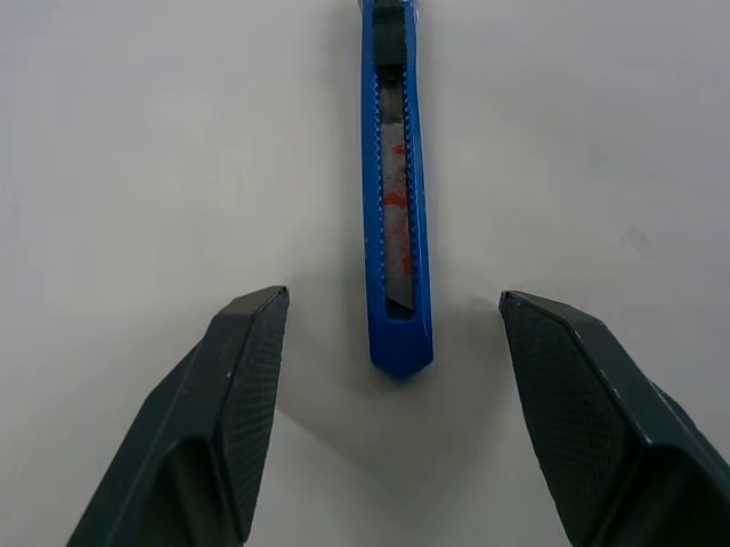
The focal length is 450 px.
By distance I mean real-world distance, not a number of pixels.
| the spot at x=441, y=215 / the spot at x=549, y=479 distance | 6 centimetres |
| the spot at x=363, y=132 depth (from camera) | 11 centimetres |
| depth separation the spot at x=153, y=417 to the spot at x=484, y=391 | 4 centimetres |
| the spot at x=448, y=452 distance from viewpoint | 10 centimetres |
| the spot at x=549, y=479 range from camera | 8 centimetres |
